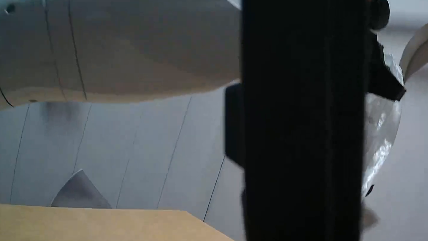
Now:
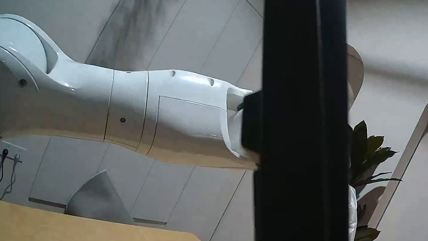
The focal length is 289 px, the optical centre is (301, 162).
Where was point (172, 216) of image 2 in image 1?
[160, 206]
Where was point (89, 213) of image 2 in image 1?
hidden
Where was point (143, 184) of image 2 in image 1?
[123, 177]
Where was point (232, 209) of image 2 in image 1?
[220, 189]
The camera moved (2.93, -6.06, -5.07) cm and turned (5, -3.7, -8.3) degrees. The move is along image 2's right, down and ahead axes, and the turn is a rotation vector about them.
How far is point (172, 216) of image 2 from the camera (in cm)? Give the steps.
In image 1: (160, 206)
Lens distortion: small
Corrected for the turn = (160, 206) rotated by (-5, 3.7, 8.3) degrees = (174, 211)
Disparity in y = 211 − 216 = -5 px, too small to triangulate
Depth ≈ 265.0 cm
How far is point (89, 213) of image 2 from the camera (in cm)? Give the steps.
In image 1: hidden, so can't triangulate
Depth ≈ 196.6 cm
